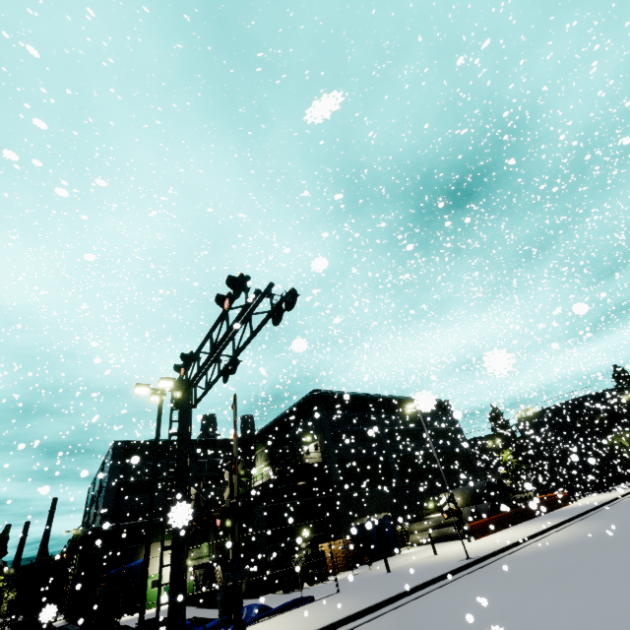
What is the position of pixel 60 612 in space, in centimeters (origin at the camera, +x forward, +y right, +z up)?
(5406, -4367, -5111)

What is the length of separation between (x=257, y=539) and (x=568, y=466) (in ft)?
167

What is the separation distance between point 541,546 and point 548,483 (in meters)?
49.0

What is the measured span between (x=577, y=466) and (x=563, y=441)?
4938 millimetres

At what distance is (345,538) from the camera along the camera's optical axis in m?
24.8

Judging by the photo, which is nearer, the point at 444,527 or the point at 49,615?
the point at 49,615

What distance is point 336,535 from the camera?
85.8 feet

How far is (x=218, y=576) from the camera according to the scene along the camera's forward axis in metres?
24.4

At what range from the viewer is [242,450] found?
138 ft

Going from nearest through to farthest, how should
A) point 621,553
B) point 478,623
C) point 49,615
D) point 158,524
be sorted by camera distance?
point 49,615
point 478,623
point 621,553
point 158,524

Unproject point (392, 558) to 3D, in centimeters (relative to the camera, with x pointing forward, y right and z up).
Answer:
(2422, 594, -1873)

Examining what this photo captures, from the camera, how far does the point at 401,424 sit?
38.5m

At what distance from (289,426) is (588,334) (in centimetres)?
2986

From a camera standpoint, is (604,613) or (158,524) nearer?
(604,613)

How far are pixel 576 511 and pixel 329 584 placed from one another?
20.7 metres

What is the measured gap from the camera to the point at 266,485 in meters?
31.9

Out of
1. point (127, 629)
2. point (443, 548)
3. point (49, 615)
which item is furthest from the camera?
point (443, 548)

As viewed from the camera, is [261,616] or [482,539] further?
[482,539]

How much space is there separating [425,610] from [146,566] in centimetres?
1007

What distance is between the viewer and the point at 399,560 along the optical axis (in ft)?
73.0

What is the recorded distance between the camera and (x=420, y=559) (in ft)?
62.7

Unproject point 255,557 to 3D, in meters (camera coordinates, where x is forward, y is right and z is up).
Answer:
(21.77, -4.12, -16.77)

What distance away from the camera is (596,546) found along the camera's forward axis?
43.9 feet
